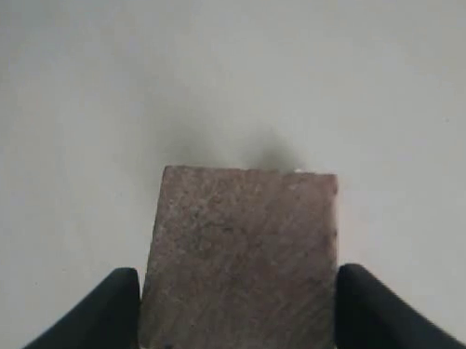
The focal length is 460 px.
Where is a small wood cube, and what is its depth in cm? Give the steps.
Pixel: (238, 288)
Endpoints: (147, 262), (335, 272)
Size in the image = sqrt((335 - 147)^2 + (272 - 262)^2) = 188 px
Physical size ≈ 4.6 cm
Distance = focal length * physical size / size in the image = 460 * 4.6 / 188 = 11.3 cm
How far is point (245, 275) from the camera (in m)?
0.11
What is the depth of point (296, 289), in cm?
10.7
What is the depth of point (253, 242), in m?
0.11
